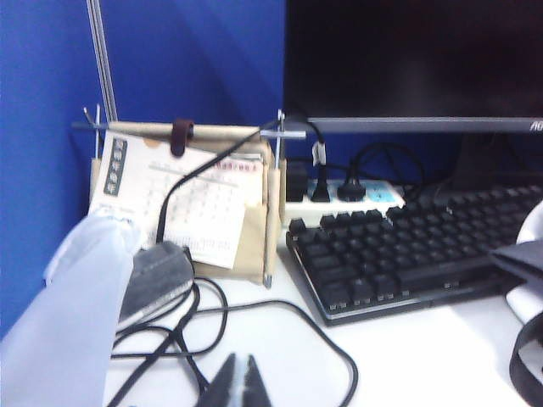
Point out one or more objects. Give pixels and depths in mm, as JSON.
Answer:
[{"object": "beige stand", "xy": [253, 241], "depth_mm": 376}, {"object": "power strip", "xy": [379, 195], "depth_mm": 507}]

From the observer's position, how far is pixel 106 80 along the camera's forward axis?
522mm

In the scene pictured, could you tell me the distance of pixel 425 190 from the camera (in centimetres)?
54.8

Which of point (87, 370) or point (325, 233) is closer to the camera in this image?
point (87, 370)

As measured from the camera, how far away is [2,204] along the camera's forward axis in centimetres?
28.5

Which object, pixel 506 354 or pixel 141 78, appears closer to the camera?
pixel 506 354

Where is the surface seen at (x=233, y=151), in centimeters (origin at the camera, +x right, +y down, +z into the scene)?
(-4.3, -5.1, 36.8)

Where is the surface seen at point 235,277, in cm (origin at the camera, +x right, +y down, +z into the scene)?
(-4.4, 7.4, 39.0)

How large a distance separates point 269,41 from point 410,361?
17.07 inches

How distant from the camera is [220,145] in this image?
0.379m

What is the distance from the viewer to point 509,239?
39.8 centimetres

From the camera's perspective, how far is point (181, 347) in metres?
0.309

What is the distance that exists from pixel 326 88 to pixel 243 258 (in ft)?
0.669

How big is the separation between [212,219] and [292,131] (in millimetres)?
130

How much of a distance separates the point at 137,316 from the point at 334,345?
0.170m

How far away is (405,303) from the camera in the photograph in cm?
33.8

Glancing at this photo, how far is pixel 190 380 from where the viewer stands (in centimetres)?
28.8
